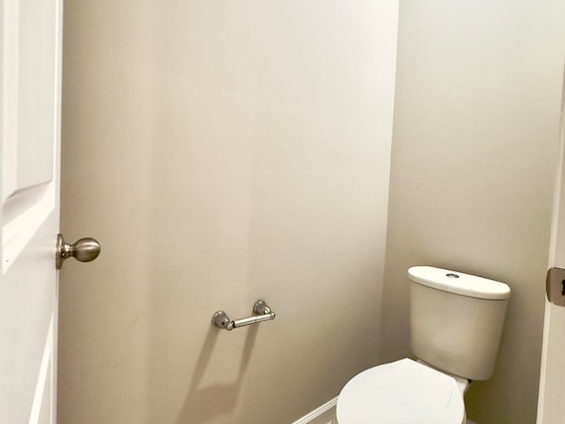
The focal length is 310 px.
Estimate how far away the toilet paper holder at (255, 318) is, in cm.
105.0
